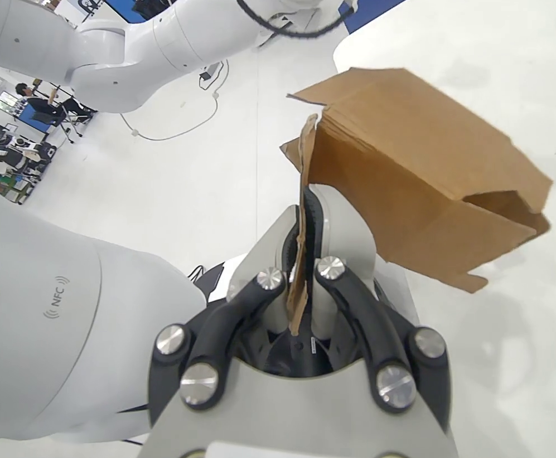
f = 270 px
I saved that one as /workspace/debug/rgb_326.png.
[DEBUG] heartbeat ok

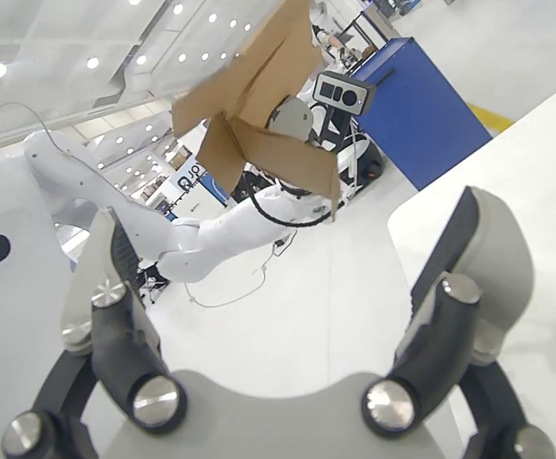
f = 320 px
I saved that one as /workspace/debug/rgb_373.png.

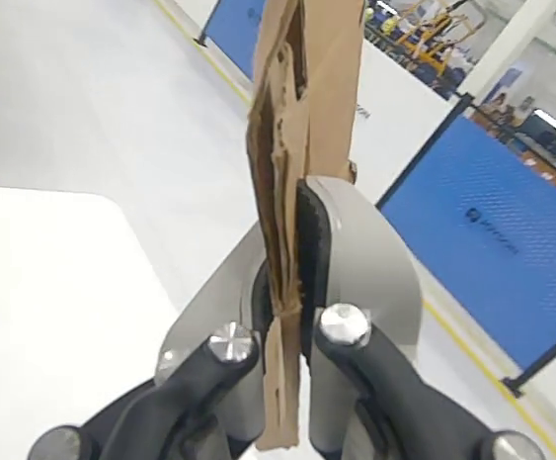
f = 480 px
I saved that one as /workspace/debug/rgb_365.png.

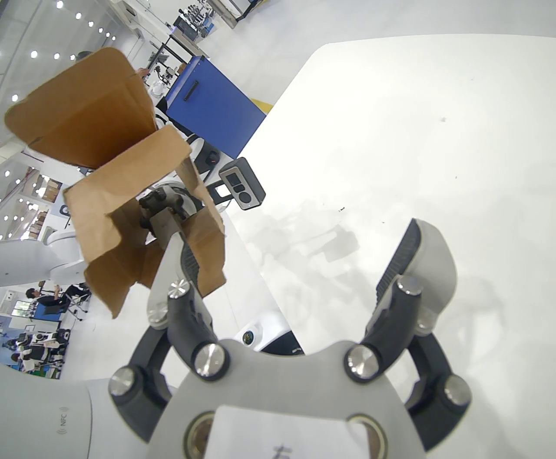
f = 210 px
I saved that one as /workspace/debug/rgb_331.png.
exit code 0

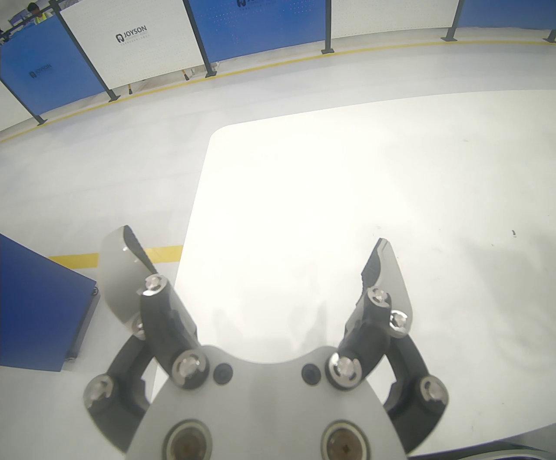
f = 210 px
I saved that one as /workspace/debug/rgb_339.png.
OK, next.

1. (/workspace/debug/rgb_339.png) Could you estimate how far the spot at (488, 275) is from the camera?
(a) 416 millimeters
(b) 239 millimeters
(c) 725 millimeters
(b) 239 millimeters
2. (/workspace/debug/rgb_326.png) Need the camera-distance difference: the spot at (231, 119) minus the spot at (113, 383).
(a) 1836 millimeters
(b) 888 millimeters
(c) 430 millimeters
(a) 1836 millimeters
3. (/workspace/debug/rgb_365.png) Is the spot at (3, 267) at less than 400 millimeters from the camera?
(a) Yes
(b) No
(b) No
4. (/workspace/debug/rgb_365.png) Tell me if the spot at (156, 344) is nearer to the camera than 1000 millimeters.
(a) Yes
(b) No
(a) Yes
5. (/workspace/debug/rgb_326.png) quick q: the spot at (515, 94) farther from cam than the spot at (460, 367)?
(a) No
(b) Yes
(b) Yes
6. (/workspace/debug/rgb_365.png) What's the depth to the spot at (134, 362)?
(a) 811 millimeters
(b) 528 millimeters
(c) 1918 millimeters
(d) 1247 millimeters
(a) 811 millimeters
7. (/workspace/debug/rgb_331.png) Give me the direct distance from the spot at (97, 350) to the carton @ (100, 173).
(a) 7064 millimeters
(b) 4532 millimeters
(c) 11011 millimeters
(b) 4532 millimeters
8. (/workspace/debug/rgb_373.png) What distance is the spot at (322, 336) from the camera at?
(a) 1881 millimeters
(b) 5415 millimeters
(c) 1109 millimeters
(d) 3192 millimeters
(a) 1881 millimeters
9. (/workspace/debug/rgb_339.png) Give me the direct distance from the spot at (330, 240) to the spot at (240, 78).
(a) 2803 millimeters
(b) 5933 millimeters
(a) 2803 millimeters
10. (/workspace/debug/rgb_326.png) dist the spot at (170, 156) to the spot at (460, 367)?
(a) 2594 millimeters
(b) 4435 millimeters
(a) 2594 millimeters
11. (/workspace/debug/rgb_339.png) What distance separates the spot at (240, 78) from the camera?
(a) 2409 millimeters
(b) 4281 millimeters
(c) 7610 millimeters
(a) 2409 millimeters
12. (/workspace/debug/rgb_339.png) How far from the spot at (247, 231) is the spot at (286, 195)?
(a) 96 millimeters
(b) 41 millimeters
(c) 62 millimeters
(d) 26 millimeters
(a) 96 millimeters
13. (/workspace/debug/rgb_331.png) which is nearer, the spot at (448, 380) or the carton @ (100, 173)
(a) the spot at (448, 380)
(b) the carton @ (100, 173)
(a) the spot at (448, 380)
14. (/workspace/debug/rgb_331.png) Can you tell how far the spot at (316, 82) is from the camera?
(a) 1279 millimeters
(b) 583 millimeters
(b) 583 millimeters
